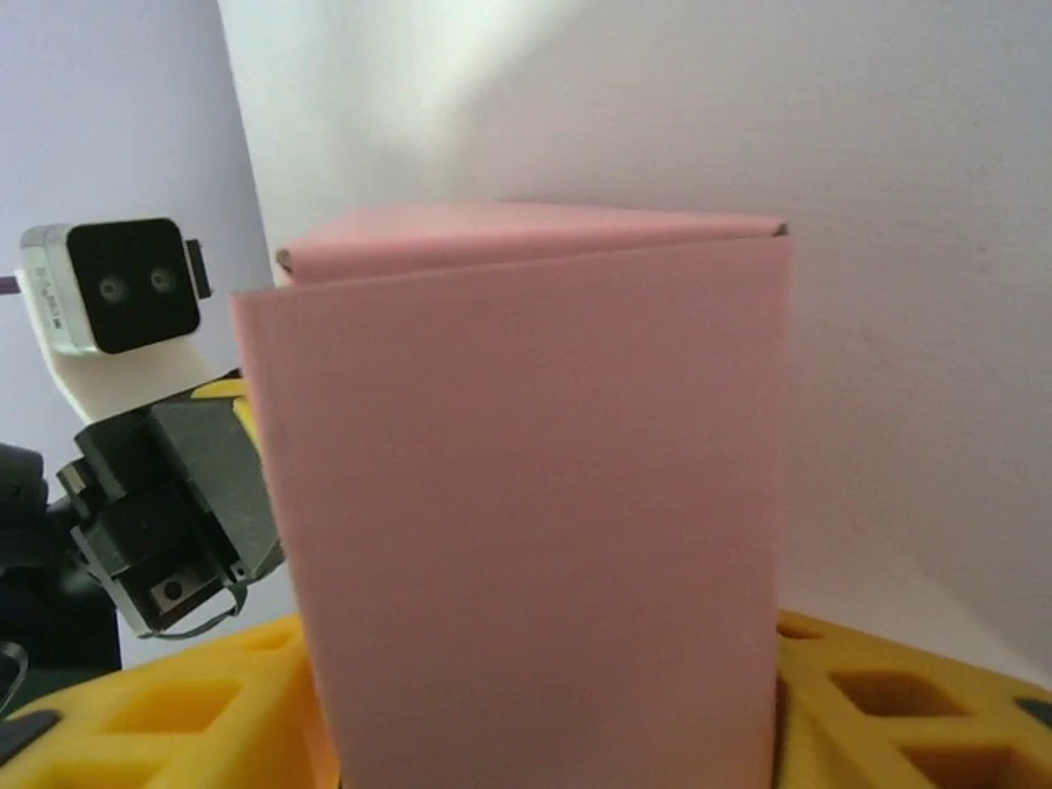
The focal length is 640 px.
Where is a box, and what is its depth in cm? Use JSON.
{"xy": [526, 493], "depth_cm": 5.8}
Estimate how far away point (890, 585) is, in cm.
9.7
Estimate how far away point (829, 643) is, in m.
0.076
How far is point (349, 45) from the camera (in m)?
0.243
